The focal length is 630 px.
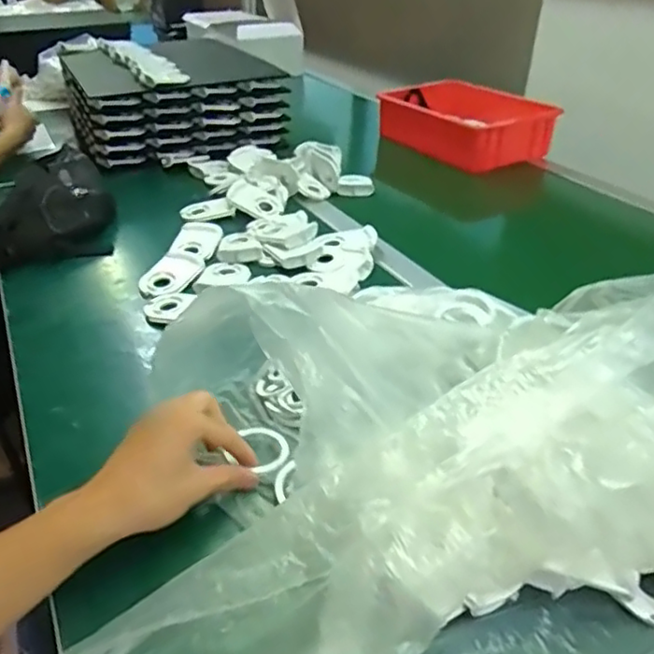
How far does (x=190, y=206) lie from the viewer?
936 millimetres

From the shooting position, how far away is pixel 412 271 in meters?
0.848

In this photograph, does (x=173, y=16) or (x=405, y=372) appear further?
(x=173, y=16)

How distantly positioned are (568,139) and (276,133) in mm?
873

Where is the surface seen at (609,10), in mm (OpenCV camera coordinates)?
(654, -738, 1495)

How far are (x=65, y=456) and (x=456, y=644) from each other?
0.331m

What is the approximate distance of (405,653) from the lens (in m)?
0.365

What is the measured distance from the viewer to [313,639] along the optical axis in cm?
37.0

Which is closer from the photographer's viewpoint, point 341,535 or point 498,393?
point 341,535

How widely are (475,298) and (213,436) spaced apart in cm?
31.4

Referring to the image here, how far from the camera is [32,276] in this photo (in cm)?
76.9

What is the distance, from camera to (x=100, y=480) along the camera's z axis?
409 millimetres

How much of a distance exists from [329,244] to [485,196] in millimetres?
705

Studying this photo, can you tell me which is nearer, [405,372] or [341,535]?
[341,535]

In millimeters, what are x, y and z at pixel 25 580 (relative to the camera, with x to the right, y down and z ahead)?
(-185, 155, 375)

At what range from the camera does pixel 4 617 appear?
14.42 inches

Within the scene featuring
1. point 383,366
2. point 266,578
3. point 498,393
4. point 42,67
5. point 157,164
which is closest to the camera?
point 266,578

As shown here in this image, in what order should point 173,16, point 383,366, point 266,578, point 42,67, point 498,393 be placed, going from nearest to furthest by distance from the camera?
point 266,578
point 498,393
point 383,366
point 42,67
point 173,16

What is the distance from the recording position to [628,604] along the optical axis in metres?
0.418

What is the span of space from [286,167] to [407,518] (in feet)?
2.425

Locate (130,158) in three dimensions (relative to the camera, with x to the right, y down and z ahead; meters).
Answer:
(-0.368, -0.316, 1.127)

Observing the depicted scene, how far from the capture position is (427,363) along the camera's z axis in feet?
1.900

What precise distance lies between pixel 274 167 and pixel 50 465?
2.142ft
